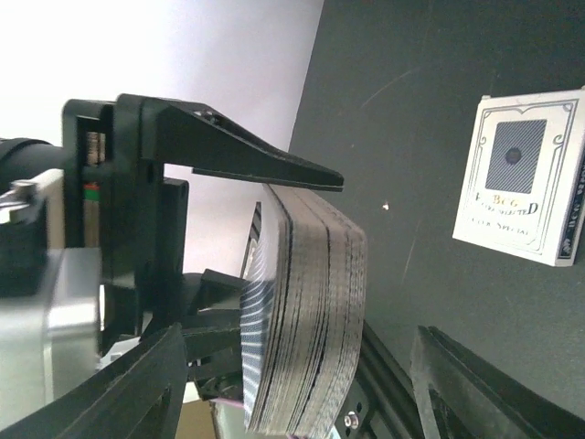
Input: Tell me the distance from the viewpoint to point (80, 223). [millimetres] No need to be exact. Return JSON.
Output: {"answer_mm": 128}
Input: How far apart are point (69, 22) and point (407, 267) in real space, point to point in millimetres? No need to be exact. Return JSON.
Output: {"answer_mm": 486}
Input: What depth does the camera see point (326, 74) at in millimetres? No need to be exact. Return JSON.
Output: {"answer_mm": 448}
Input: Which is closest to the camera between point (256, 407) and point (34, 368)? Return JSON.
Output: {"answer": "point (34, 368)"}
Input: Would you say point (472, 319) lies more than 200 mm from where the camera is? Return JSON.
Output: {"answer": true}
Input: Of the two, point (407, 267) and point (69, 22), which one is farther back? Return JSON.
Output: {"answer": "point (69, 22)"}
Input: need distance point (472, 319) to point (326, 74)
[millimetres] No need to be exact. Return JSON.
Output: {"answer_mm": 334}
